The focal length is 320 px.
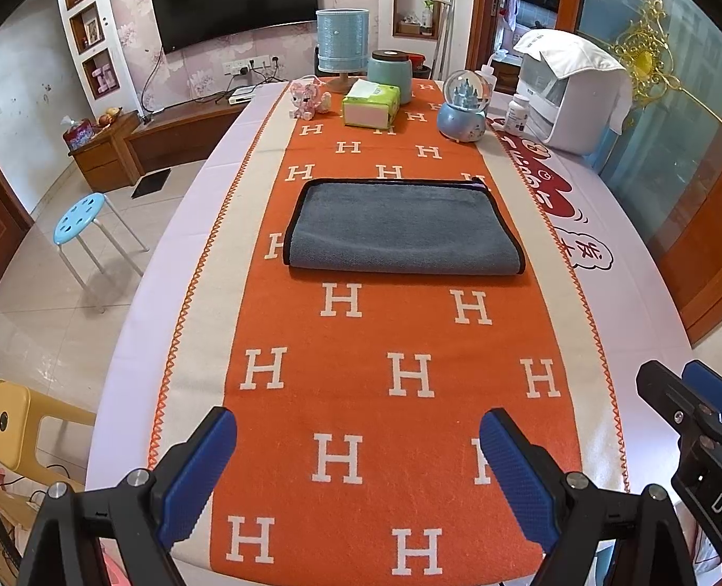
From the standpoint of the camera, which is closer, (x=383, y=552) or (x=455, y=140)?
(x=383, y=552)

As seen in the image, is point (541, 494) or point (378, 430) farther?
point (378, 430)

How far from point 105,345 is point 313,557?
58.01 inches

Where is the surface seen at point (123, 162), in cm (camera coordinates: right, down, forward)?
(-169.8, -99.7, 174.6)

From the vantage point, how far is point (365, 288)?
0.377m

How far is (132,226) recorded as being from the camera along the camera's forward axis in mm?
1605

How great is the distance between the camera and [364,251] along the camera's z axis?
37.9 centimetres

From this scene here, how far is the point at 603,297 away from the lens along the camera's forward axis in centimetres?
37.8

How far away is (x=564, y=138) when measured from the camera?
0.595m

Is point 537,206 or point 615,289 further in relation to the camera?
point 537,206

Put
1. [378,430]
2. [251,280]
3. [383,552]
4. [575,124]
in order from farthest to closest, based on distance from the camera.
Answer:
[575,124] → [251,280] → [378,430] → [383,552]

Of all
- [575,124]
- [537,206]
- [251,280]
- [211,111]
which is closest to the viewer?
[251,280]

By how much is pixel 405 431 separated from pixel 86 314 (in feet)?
5.773

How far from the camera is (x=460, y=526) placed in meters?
0.225

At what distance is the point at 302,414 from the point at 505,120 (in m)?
0.763

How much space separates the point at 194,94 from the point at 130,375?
245.5 centimetres

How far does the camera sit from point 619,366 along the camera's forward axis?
314 millimetres

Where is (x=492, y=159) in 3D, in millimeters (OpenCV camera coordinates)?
(258, -269, 569)

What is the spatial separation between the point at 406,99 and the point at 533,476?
82.6cm

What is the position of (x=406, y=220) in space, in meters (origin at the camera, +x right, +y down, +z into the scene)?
(0.062, -0.100, 0.433)

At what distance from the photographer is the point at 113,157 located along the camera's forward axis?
168.4 centimetres

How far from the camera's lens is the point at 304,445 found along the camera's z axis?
0.892ft

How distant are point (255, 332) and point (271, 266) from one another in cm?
9.4
